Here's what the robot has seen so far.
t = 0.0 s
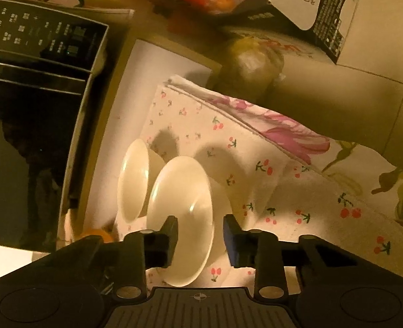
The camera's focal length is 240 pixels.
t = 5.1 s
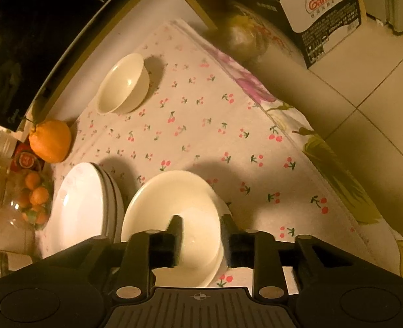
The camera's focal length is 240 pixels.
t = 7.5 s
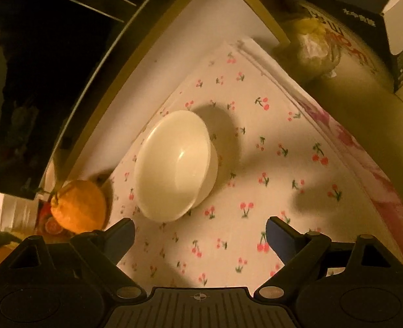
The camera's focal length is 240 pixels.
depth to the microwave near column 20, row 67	7.5 inches
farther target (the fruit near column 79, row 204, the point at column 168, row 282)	the fruit near column 79, row 204
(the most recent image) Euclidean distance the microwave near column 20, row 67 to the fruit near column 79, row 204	9.0 inches
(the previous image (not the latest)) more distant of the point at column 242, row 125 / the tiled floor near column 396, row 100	the tiled floor near column 396, row 100
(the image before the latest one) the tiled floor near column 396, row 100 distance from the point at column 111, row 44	25.6 inches
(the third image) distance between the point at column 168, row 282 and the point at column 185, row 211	4.2 inches
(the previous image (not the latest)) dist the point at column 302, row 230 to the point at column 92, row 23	20.8 inches
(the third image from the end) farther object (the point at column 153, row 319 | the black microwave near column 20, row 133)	the black microwave near column 20, row 133
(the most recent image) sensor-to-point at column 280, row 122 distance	8.3 inches
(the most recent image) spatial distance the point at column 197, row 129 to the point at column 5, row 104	9.2 inches
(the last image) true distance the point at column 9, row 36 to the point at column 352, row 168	13.1 inches
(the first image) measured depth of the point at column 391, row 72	13.5 inches
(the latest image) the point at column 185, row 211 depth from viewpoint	8.6 inches
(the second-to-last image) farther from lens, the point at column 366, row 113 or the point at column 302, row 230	the point at column 366, row 113
